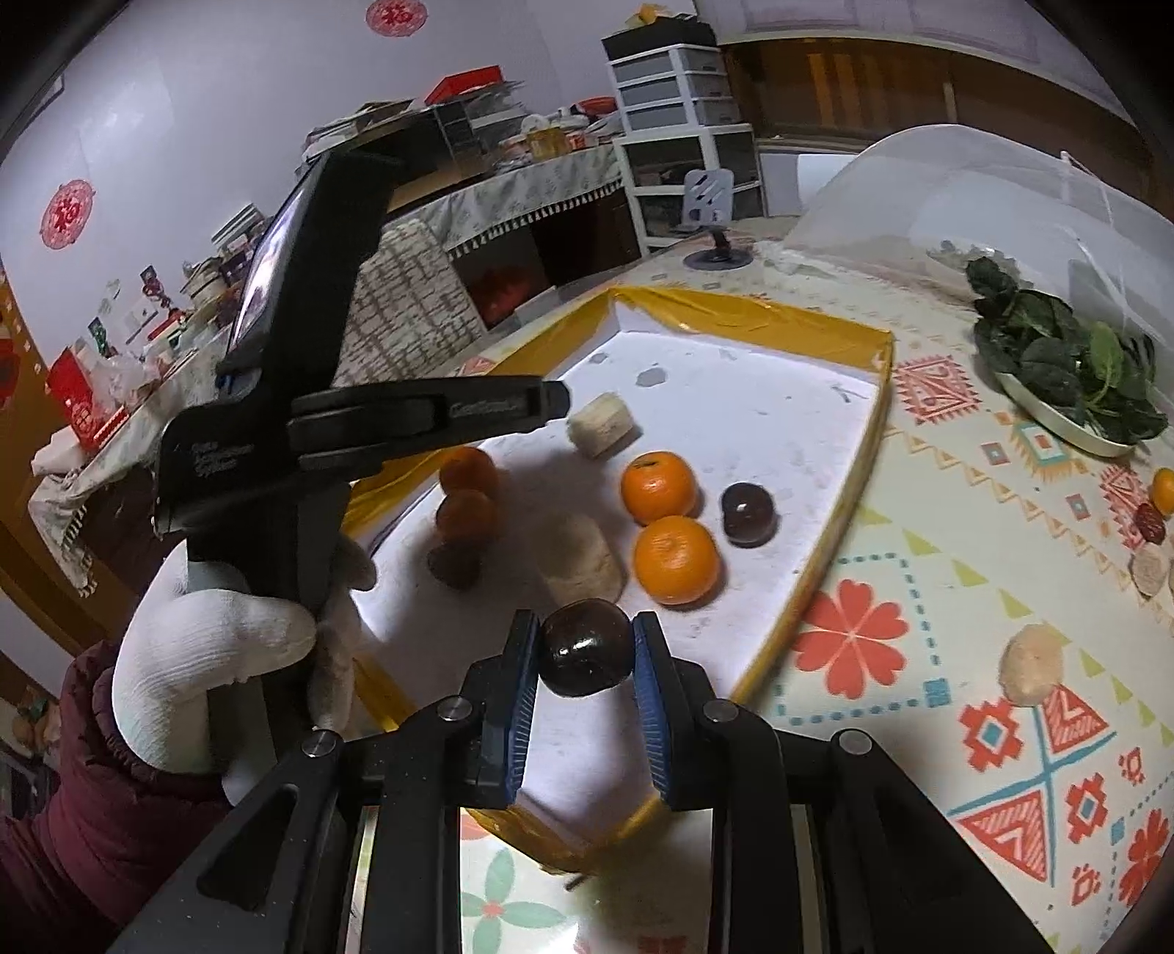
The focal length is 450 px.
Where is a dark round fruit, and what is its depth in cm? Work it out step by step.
Pixel: (588, 643)
Opposite edges: (586, 599), (586, 695)
Span in the image = 695 - 599 = 96 px
Actual span: about 2.6 cm
Distance from the camera = focal length * actual span / span in the image = 450 * 2.6 / 96 = 12.2 cm
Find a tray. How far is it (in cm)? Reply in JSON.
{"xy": [748, 398], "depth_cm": 26.6}
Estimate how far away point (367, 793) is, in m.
0.063
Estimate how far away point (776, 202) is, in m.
1.183
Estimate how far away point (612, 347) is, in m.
0.350
